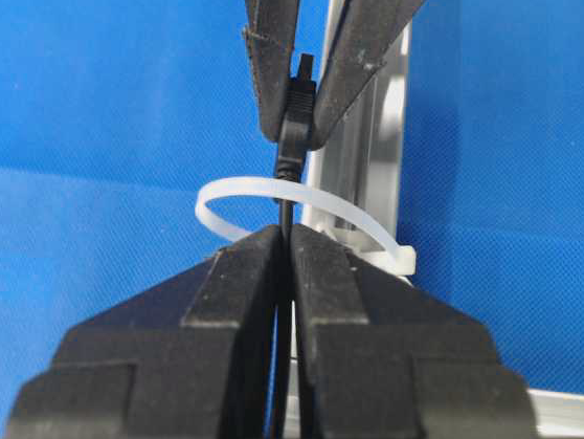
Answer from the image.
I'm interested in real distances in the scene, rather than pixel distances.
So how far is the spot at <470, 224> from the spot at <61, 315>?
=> Approx. 0.143 meters.
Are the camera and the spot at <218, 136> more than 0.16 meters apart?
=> Yep.
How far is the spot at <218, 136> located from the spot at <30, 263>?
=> Approx. 0.080 meters.
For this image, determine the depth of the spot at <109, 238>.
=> Approx. 0.237 meters.
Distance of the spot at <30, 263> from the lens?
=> Approx. 0.234 meters.
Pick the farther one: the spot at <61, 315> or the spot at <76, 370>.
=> The spot at <61, 315>.
